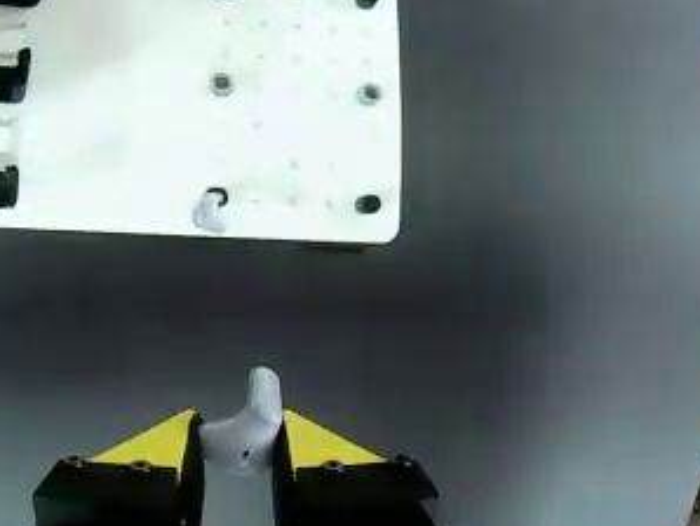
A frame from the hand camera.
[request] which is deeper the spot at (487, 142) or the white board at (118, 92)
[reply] the spot at (487, 142)
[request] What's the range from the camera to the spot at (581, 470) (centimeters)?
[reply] 32.9 centimeters
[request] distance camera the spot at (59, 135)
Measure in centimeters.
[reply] 22.8 centimeters
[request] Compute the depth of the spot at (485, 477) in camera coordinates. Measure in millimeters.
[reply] 308 millimeters
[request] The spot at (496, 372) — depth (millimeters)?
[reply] 303 millimeters
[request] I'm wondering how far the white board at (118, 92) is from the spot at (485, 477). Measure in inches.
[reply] 13.0 inches
